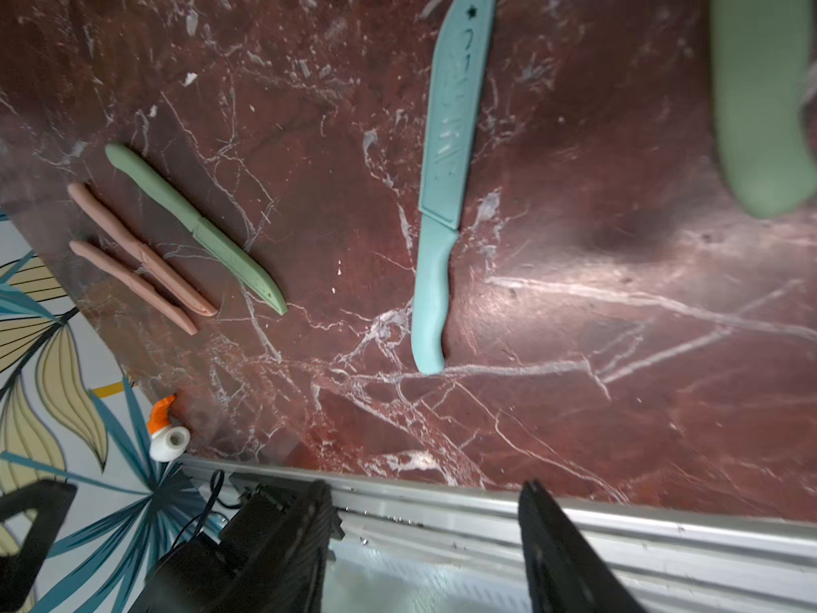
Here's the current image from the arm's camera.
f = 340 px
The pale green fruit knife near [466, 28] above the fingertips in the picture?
yes
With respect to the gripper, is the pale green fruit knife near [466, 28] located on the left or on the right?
right
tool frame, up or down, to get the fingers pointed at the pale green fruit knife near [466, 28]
up
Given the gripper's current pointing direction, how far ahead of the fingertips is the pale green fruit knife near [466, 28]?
3.4 inches
